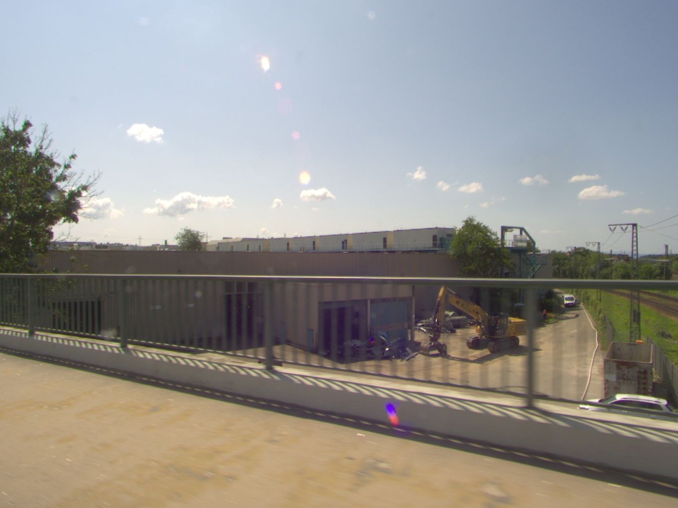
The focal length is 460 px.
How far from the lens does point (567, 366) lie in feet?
125

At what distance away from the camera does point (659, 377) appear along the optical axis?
33.1 metres

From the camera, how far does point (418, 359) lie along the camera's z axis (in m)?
40.9

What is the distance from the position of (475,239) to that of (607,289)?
64.4 meters

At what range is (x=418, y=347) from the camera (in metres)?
45.7

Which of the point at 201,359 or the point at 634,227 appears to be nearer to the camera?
the point at 201,359

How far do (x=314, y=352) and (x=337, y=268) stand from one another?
57.3 feet

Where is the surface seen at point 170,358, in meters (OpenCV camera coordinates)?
(-14.46, 8.62, 39.79)

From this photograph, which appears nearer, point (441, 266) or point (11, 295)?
point (11, 295)

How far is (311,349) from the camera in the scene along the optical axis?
1681 inches

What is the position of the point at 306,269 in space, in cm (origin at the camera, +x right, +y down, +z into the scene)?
(-395, 187, 5570)

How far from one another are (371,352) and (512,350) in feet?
48.1

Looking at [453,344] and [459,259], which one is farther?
[459,259]

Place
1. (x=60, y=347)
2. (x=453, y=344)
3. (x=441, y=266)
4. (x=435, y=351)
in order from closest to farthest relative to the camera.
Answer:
1. (x=60, y=347)
2. (x=435, y=351)
3. (x=453, y=344)
4. (x=441, y=266)

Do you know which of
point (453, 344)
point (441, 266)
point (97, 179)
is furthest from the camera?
point (441, 266)

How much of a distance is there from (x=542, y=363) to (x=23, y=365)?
40617mm

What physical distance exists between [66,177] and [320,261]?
128 feet

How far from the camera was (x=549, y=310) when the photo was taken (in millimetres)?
73742

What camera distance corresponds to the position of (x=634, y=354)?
33.3 meters

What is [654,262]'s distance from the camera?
46775 mm

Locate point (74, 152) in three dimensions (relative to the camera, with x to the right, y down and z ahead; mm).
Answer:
(-10715, -3977, 18997)

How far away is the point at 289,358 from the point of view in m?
40.1

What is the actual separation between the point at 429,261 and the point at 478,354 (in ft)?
83.1
